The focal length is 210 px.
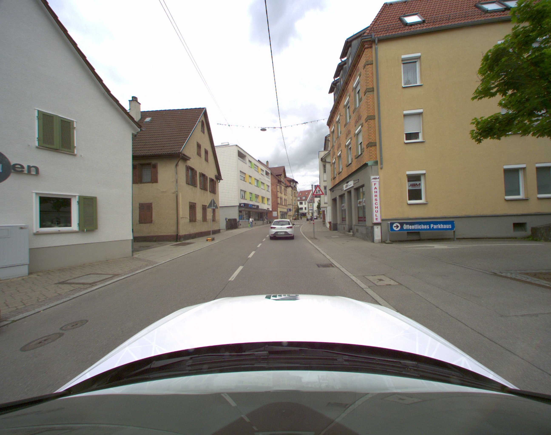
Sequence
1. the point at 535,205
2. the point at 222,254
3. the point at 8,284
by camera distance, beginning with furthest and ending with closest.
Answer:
1. the point at 535,205
2. the point at 222,254
3. the point at 8,284

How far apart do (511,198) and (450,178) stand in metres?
2.95

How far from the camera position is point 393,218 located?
10970mm

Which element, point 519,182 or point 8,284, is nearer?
point 8,284

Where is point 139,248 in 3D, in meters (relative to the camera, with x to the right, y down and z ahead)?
(-7.32, 1.68, 10.83)

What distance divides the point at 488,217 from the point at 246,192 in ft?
98.2

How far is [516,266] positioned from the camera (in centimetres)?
518

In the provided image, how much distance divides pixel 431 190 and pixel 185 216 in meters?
15.2

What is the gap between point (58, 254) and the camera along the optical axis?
6.59 meters

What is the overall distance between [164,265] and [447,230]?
1312cm

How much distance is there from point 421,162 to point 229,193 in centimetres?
2603

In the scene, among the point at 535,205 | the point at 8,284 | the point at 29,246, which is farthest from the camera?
the point at 535,205

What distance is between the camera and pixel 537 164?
10.1 m

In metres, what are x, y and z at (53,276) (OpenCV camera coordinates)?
(-6.27, 1.65, 5.72)

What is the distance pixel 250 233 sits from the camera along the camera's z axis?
817 inches

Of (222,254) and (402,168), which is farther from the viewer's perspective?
(402,168)

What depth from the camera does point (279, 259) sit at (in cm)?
748

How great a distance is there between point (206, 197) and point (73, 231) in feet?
39.2

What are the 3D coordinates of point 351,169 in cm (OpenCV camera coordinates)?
(509, -322, 1449)

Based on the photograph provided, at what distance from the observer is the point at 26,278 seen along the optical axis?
5.54 meters

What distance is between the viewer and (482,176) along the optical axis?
34.4 ft

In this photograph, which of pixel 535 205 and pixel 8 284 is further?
pixel 535 205

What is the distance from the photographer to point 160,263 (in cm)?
749
